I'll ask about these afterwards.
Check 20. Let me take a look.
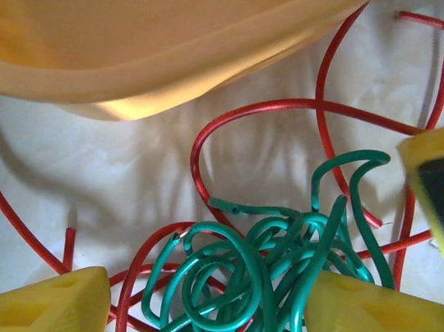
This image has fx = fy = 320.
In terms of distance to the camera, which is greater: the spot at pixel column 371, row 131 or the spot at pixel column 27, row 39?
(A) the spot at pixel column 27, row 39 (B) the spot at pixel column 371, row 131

B

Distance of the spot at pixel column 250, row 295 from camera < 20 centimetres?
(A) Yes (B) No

A

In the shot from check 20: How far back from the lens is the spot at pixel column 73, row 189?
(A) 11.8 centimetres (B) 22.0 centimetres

A

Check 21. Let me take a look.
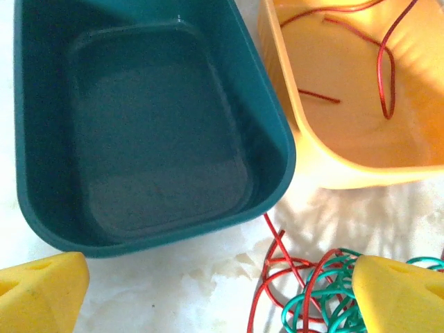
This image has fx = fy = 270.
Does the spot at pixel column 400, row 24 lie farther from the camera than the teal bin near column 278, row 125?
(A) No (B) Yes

B

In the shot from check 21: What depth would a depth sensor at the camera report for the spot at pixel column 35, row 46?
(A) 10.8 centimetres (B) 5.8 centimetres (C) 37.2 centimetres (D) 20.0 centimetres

D

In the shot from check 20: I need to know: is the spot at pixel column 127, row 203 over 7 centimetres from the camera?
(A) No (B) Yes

B

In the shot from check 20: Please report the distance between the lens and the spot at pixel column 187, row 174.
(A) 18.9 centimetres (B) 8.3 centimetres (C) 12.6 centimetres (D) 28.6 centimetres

C

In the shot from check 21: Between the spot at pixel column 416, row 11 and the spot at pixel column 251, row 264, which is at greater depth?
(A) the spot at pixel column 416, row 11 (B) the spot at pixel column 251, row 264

A

